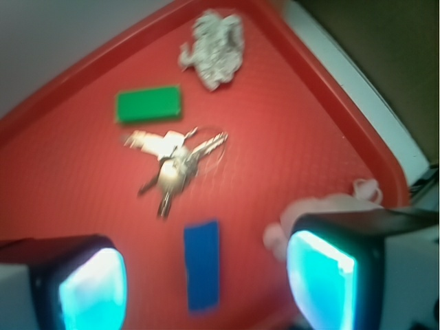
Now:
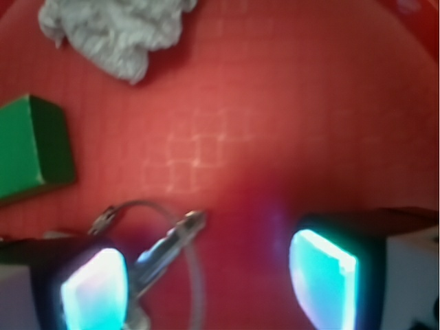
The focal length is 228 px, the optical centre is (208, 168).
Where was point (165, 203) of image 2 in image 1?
[213, 132]
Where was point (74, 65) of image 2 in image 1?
[188, 79]
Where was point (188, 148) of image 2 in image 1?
[225, 116]
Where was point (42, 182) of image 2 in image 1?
[177, 114]
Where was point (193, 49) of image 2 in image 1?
[233, 84]
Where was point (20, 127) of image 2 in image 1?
[172, 95]
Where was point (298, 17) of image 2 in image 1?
[270, 81]
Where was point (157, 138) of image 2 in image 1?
[215, 111]
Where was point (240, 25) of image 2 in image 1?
[250, 80]
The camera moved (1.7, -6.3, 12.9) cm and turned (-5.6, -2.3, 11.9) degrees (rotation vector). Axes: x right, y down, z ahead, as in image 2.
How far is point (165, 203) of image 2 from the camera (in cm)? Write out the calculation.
Match in image 1: (213, 132)
Lens distortion: small
With the camera's turn undone = (213, 132) rotated by (5.6, 2.3, -11.9) degrees = (212, 108)
Disparity in y = 108 - 203 = -95 px
Pixels from centre = 108 - 168 = -60 px
Depth = (focal length * move down - pixels from centre * move ahead) / disparity = (228 * (-6.3) - (-60) * 12.9) / (-95) = (-1436.4 - (-774)) / (-95) = -662.4 / (-95) = 7.0 cm
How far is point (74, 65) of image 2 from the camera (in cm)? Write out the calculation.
Match in image 1: (188, 79)
Lens distortion: too large to triangulate
Depth: about 7.7 cm
